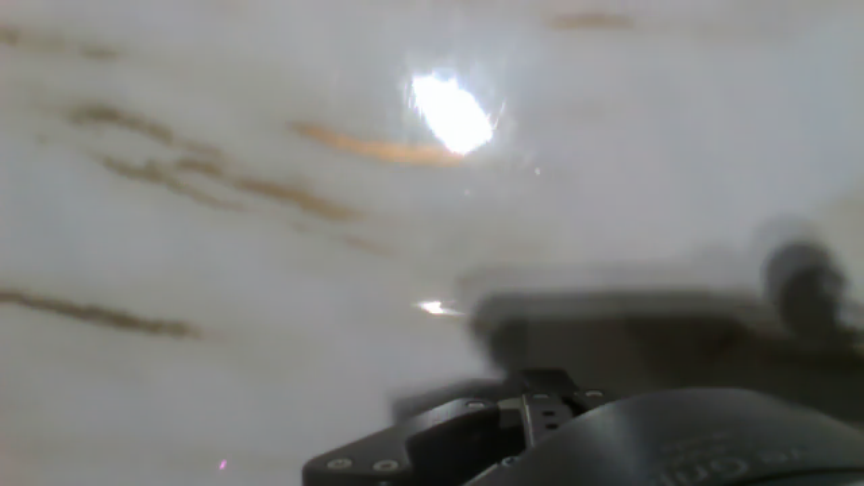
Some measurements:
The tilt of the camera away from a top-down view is 5 deg.
